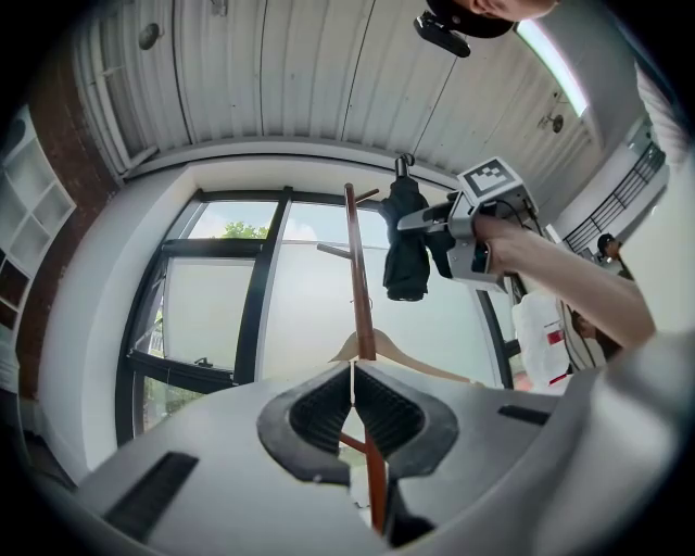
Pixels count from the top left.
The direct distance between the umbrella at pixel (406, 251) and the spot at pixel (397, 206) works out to 9.0 cm.
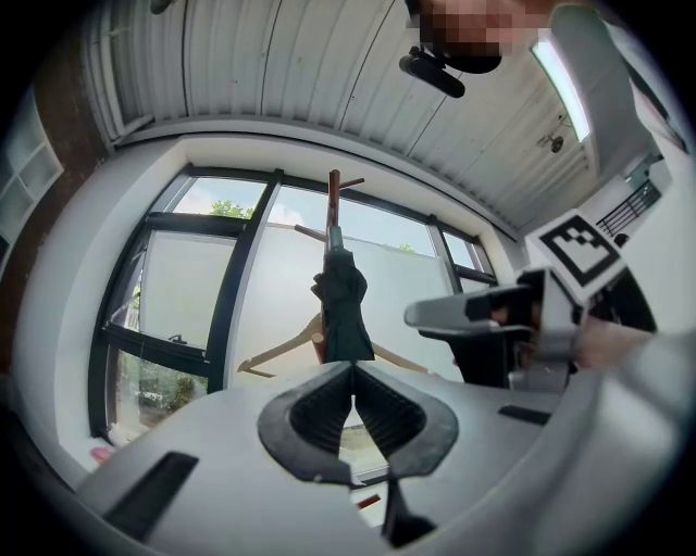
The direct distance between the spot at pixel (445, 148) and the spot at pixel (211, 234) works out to 214.9 cm.
